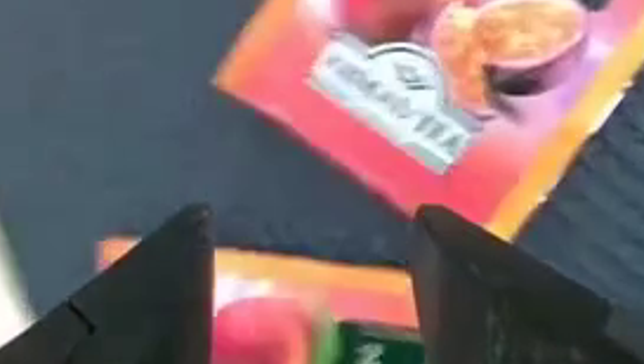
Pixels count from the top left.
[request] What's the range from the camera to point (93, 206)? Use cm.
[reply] 16.7
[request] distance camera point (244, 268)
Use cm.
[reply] 15.8
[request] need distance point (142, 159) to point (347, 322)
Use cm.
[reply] 5.5
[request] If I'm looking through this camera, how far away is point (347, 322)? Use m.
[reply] 0.154
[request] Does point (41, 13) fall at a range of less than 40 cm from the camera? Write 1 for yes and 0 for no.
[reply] 1
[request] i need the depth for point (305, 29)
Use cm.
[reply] 15.3
